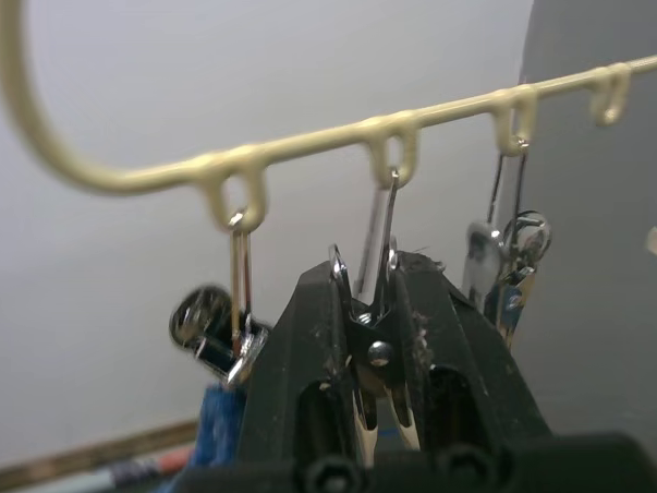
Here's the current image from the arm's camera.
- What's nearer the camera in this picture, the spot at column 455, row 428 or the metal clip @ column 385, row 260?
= spot at column 455, row 428
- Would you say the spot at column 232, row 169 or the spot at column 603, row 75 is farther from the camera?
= spot at column 603, row 75
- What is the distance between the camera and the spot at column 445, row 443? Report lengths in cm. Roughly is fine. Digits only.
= 7
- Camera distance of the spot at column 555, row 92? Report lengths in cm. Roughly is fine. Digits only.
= 14
